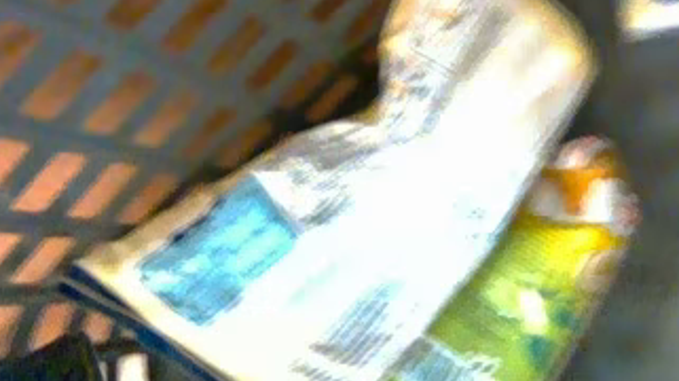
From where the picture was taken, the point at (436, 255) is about 23 centimeters away.
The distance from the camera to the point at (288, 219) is 24 centimeters.
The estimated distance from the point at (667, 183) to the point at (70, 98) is 22 centimeters.
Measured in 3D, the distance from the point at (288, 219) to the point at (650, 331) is 15 centimeters.
